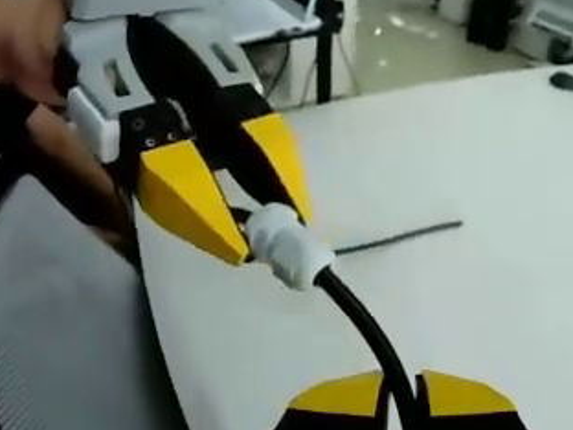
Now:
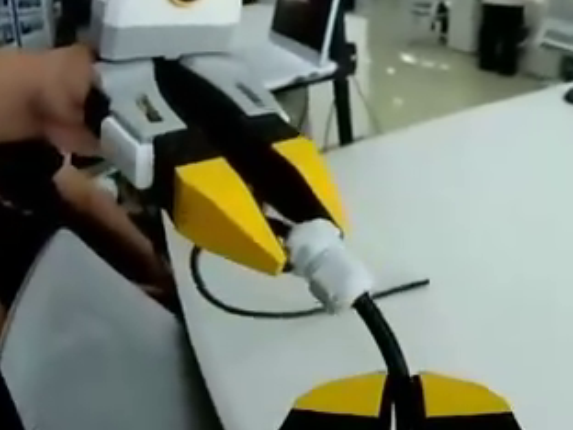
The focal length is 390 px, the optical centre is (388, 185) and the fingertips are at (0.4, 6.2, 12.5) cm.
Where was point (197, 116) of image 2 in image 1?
[167, 86]
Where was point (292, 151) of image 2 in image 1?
[261, 130]
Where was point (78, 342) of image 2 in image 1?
[37, 294]
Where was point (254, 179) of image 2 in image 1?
[220, 160]
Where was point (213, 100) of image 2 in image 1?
[187, 64]
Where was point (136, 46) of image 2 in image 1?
[108, 5]
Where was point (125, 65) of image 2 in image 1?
[96, 24]
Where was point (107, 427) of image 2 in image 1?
[61, 380]
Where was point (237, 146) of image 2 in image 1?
[206, 122]
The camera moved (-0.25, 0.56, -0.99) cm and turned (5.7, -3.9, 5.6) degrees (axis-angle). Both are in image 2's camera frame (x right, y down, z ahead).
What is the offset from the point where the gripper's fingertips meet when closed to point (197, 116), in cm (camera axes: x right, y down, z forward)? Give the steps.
In image 1: (167, 86)
Lens distortion: too large to triangulate
Depth by eye ≈ 16.0 cm
Right of the camera ≈ -8.7 cm
Down from the camera ≈ -3.1 cm
From the fingertips = (right, down, depth) - fingertips = (-8.7, -3.1, 16.0) - (0.4, 6.2, 12.5) = (-9.1, -9.3, 3.5) cm
Is that point where the fingertips would close? no
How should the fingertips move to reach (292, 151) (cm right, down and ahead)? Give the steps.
In image 1: (261, 130)
Lens distortion: too large to triangulate
Depth by eye ≈ 15.2 cm
Right of the camera = (x - centre x) · depth / focal length = (292 - 388) · 15.2 / 390 = -3.7 cm
Down from the camera = (y - centre y) · depth / focal length = (151 - 185) · 15.2 / 390 = -1.3 cm
From the fingertips = (right, down, depth) - fingertips = (-3.7, -1.3, 15.2) - (0.4, 6.2, 12.5) = (-4.1, -7.5, 2.7) cm
Is that point where the fingertips would close? no
